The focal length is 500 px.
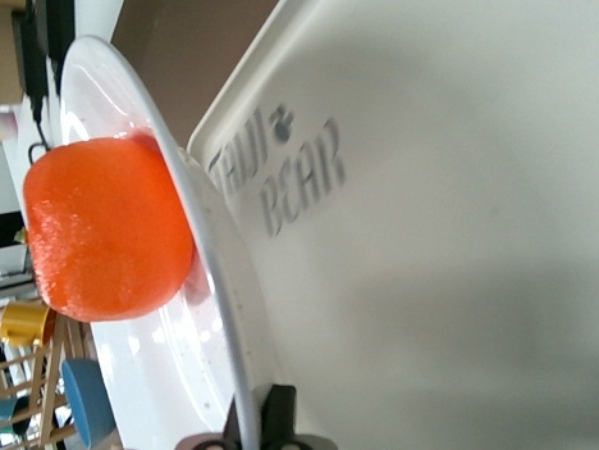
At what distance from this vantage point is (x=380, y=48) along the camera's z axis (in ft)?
0.66

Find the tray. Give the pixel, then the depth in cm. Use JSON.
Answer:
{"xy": [503, 183], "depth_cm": 16.8}

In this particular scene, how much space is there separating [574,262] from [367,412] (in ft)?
0.44

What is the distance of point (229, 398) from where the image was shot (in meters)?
0.21

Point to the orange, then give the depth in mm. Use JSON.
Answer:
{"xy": [104, 231], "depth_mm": 167}

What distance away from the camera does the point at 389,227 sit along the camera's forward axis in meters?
0.21

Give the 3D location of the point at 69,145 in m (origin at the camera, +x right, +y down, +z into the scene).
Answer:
(-0.082, -0.028, 0.177)

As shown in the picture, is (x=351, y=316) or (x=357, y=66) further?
(x=351, y=316)

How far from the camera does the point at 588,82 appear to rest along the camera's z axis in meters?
0.14

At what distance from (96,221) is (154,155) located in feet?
0.11

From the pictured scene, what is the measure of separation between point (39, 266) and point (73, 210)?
0.03m

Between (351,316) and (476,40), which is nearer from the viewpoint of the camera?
(476,40)

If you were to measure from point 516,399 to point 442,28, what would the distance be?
0.445ft

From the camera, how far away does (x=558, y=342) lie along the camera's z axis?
161 mm

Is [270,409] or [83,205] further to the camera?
[83,205]

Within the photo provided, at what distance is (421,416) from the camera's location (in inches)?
8.56

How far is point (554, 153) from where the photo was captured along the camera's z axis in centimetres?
15.2

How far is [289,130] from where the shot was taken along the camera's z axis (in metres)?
0.26

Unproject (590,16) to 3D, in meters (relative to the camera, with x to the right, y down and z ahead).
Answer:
(0.081, -0.058, 0.137)
